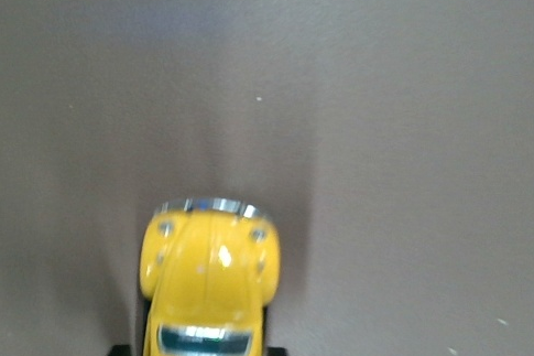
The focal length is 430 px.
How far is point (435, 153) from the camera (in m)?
0.156
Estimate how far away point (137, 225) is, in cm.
15.3
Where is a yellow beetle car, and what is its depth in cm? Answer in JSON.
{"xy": [210, 250], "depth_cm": 13.9}
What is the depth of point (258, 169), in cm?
15.3
